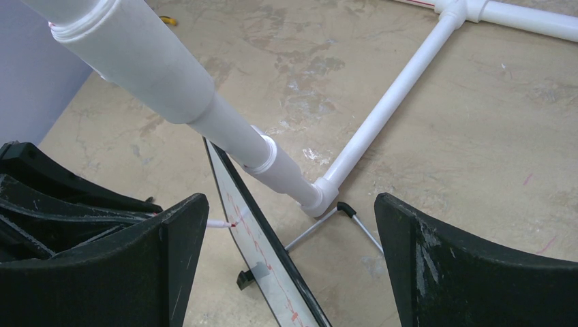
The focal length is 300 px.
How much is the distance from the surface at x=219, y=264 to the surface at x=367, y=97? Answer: roughly 0.322 meters
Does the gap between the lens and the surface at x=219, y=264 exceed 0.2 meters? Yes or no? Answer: yes
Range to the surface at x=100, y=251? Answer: roughly 0.076 meters
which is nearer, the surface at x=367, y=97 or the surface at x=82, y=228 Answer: the surface at x=82, y=228
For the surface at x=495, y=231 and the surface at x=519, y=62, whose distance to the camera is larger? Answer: the surface at x=519, y=62
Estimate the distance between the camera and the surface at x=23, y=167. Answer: roughly 0.219 meters
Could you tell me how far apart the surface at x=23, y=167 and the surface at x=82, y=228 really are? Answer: roughly 0.061 meters
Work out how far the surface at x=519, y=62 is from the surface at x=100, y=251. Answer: roughly 0.493 meters
